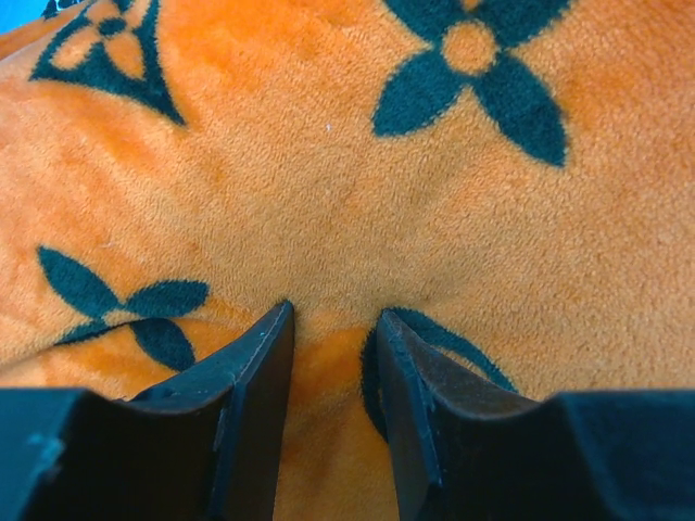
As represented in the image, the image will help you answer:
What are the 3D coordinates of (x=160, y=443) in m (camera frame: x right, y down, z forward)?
(-0.020, 0.020, 0.047)

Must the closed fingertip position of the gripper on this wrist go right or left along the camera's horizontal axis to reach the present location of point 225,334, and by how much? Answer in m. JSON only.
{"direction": "left", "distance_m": 0.041}

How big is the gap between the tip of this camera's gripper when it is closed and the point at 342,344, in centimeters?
1.2

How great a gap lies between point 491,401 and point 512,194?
3.15 inches

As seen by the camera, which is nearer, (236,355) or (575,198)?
(236,355)

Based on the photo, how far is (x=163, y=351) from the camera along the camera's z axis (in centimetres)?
16.1

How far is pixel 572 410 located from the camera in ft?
0.108

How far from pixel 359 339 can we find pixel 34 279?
0.128 metres

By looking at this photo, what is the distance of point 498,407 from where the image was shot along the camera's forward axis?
6.6cm

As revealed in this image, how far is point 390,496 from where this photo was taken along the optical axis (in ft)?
0.460

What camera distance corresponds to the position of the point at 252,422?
84 mm

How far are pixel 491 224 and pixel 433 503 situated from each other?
3.54 inches

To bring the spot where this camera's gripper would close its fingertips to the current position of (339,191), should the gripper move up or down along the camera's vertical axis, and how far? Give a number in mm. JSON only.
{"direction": "up", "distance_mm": 43}

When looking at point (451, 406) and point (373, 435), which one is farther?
point (373, 435)

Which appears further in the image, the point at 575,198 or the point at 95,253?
the point at 95,253

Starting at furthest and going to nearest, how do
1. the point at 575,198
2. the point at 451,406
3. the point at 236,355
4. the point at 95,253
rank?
1. the point at 95,253
2. the point at 575,198
3. the point at 236,355
4. the point at 451,406

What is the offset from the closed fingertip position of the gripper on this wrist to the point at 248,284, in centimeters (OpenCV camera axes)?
(-3.2, -1.1, 0.7)

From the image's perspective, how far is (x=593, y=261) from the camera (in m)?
0.129

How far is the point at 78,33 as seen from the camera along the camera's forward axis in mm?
156

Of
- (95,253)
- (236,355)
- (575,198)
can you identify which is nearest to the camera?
(236,355)

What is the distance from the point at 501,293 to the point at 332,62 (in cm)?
9.4

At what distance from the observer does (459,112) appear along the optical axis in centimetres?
13.0

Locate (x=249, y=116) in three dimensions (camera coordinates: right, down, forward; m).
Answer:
(-0.030, -0.050, 0.143)

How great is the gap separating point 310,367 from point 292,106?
0.090 metres

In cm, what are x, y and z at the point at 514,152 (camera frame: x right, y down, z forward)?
(5.4, -3.4, 13.1)

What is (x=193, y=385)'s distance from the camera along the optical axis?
0.260 feet
